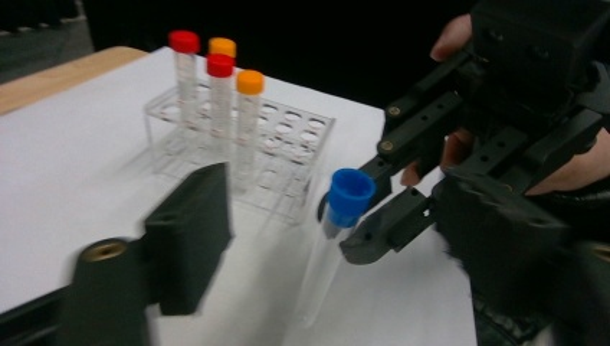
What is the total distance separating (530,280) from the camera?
6.6 centimetres

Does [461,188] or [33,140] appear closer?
[461,188]

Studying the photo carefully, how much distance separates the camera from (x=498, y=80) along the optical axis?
0.475ft

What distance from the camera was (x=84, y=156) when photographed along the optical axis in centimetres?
30.7

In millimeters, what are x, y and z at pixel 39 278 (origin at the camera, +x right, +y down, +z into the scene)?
(-179, 72, 210)

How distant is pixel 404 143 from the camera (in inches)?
5.82

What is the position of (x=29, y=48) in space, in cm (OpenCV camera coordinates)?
(-149.2, -67.6, 168.4)

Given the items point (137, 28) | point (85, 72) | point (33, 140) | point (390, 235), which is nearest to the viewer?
point (390, 235)

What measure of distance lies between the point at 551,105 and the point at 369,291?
17.6 centimetres

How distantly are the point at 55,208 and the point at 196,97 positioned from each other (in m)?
0.149

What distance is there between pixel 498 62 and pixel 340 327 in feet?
0.620

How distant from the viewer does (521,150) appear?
5.17 inches

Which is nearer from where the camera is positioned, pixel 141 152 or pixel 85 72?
pixel 141 152

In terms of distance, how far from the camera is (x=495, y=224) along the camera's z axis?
7.0 centimetres

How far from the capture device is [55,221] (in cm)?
24.6

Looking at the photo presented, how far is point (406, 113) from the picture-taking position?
0.157 metres

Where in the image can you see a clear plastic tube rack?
(281, 154)
